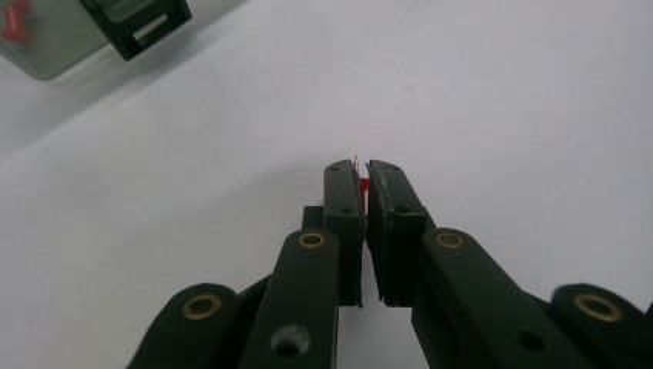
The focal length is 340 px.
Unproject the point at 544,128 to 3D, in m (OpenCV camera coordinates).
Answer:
(0.092, -0.024, 0.140)

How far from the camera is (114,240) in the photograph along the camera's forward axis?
103 millimetres

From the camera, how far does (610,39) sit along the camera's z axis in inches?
6.15

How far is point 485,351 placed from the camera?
0.156 feet

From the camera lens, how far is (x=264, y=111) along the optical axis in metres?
0.120

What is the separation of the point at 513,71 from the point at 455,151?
4.9 cm

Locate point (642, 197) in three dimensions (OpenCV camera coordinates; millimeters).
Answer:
(135, 6, 142)

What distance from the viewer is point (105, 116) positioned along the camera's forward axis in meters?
0.110

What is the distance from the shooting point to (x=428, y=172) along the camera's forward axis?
0.127 meters

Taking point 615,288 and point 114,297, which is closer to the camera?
point 114,297

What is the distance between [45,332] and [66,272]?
0.017 meters

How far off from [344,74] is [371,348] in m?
0.099

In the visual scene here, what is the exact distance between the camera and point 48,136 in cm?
10.6

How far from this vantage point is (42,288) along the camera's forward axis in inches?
3.84

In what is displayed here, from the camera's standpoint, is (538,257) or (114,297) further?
(538,257)

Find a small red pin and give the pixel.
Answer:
(364, 188)

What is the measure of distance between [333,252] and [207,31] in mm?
100
